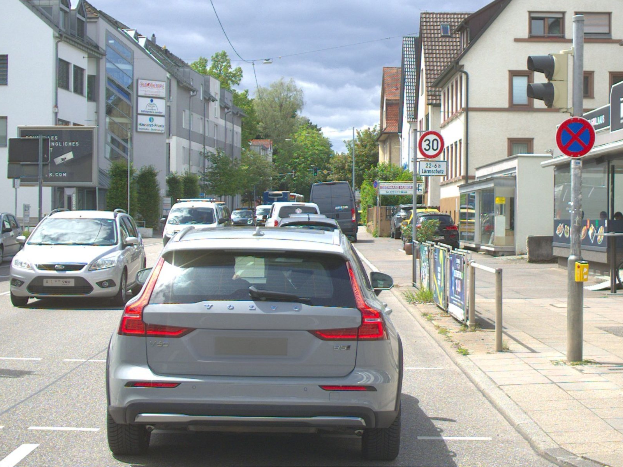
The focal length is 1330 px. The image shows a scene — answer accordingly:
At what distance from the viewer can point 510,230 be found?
136 ft

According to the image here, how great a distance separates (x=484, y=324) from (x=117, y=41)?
65.1 metres

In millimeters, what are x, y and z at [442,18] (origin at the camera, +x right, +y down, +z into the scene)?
(7506, -12310, 76562)

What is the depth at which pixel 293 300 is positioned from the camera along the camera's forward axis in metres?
9.29

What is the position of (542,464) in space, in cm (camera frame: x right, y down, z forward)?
(152, 150, 873)

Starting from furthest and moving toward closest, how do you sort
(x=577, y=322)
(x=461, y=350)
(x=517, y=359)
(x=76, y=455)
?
(x=577, y=322) → (x=461, y=350) → (x=517, y=359) → (x=76, y=455)

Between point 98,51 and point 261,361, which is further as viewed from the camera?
point 98,51

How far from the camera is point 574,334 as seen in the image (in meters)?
16.6

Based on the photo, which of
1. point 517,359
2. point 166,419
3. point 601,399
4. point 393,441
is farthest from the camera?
point 517,359

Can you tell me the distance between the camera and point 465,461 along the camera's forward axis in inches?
342

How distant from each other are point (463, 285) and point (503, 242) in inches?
892

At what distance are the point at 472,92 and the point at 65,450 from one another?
2008 inches

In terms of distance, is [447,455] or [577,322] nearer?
[447,455]

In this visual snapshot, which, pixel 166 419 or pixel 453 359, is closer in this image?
pixel 166 419

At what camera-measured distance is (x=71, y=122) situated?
70.5 meters

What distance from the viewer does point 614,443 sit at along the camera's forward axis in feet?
29.7

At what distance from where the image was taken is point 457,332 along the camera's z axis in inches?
674

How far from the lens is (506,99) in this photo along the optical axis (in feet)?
185

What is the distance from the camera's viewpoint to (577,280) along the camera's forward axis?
2907 centimetres

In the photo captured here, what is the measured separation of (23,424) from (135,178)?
204ft

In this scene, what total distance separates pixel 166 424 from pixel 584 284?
21269 millimetres

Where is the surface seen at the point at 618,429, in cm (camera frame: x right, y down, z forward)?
(223, 141, 967)

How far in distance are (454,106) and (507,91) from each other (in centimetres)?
977
